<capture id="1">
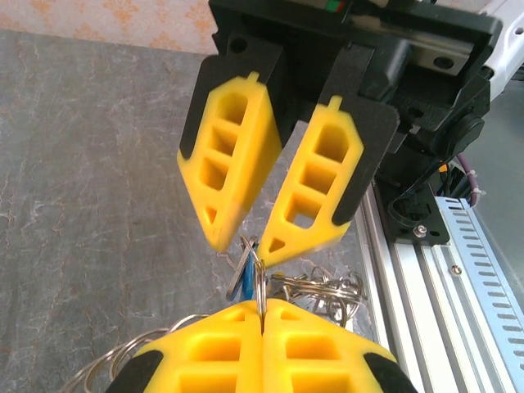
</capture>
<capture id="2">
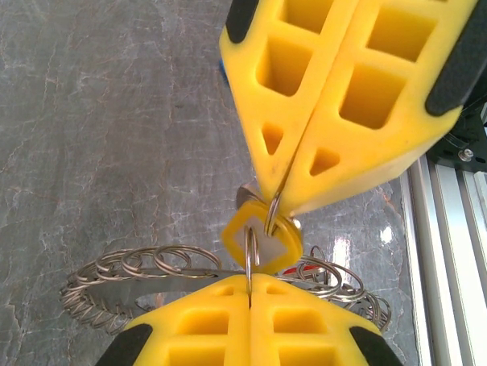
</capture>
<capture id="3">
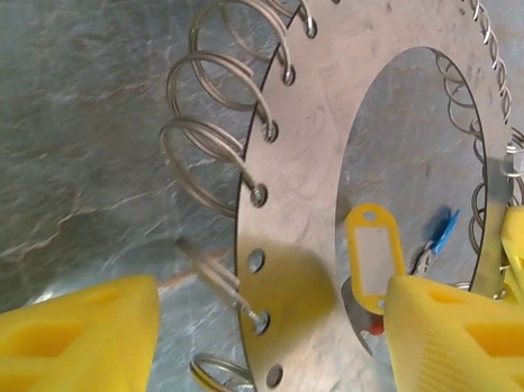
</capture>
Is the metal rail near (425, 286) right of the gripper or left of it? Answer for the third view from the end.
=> right
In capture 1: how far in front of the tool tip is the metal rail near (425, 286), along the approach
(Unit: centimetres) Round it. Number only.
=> 18
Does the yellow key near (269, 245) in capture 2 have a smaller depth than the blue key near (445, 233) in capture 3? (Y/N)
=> Y.
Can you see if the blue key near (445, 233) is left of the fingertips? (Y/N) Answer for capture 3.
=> N.
